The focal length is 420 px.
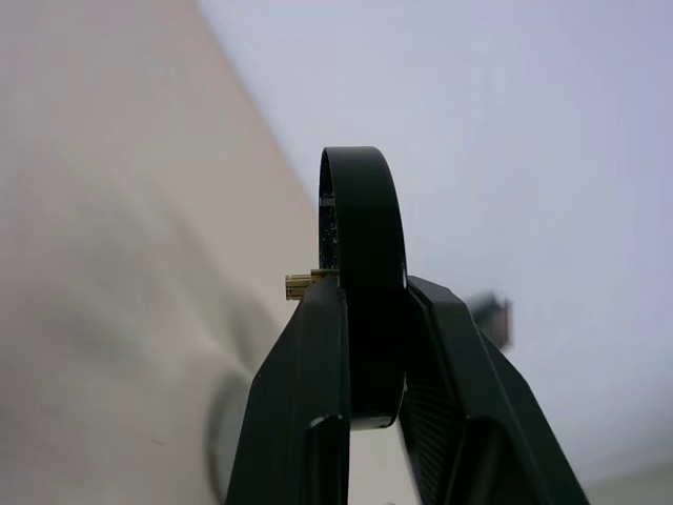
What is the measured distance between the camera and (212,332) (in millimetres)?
281

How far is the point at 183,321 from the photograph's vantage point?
25.3cm

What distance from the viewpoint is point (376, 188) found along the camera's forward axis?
9.1cm

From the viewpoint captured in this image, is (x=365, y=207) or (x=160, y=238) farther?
(x=160, y=238)

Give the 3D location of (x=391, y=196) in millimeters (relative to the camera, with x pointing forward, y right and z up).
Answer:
(90, 12, 13)

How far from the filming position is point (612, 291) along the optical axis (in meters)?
0.85

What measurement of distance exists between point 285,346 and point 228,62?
56.3 cm

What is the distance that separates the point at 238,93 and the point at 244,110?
0.081ft

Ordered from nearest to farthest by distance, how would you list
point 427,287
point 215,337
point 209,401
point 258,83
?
point 427,287
point 209,401
point 215,337
point 258,83

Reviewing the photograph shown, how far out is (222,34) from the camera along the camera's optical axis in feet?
1.70

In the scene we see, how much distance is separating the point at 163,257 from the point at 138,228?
0.96 inches

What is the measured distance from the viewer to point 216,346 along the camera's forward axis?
10.97 inches

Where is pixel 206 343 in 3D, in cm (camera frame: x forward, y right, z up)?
(26.8, -8.4, -5.7)

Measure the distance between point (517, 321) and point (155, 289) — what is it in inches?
32.52

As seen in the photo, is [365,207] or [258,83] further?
[258,83]

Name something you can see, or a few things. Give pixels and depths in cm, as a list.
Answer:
- spoked rotor (362, 274): 8.2 cm

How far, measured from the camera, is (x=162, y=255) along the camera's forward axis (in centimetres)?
26.0

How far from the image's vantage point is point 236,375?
0.29 metres
